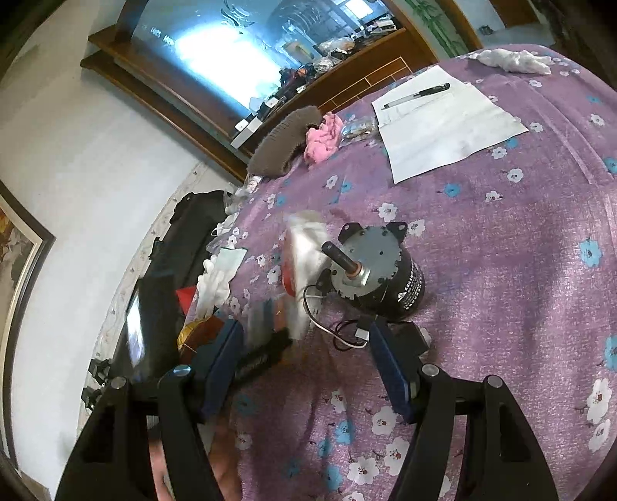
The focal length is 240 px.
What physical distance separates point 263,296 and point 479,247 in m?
0.246

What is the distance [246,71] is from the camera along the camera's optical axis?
1.131m

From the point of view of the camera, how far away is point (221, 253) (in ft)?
1.535

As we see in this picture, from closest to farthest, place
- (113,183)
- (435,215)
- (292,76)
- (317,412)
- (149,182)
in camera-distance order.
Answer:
1. (317,412)
2. (435,215)
3. (292,76)
4. (113,183)
5. (149,182)

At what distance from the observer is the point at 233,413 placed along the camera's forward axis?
0.231 m

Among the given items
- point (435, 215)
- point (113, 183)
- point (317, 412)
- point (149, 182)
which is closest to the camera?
point (317, 412)

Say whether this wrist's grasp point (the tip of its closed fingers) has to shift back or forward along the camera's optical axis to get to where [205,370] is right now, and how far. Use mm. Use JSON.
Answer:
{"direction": "back", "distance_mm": 55}

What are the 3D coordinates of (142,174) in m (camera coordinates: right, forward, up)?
(-1.164, 1.316, 0.616)

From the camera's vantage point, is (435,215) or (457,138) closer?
(435,215)

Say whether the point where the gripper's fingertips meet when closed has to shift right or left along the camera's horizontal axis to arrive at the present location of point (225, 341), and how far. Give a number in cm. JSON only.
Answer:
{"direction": "left", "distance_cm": 3.5}

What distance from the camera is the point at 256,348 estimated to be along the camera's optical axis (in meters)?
0.152

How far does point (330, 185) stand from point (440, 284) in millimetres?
241

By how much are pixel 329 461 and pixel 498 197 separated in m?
0.255

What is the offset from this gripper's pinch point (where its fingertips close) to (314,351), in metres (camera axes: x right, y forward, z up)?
(0.007, 0.079, -0.046)

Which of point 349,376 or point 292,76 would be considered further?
point 292,76

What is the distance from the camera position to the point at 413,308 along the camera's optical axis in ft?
0.534

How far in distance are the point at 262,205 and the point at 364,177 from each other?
287 mm

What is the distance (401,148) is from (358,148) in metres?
0.092

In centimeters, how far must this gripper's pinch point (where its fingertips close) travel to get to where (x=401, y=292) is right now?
6.7

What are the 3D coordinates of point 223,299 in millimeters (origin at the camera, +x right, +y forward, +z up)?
(-144, 396, -67)

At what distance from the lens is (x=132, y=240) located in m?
1.240

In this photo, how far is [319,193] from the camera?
0.359m

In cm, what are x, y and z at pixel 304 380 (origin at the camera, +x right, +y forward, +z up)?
(-0.1, 19.7, -10.8)

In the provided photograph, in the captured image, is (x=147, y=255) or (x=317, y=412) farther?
(x=147, y=255)

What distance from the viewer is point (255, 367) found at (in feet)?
0.475

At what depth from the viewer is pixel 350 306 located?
0.210m

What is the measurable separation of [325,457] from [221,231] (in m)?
1.171
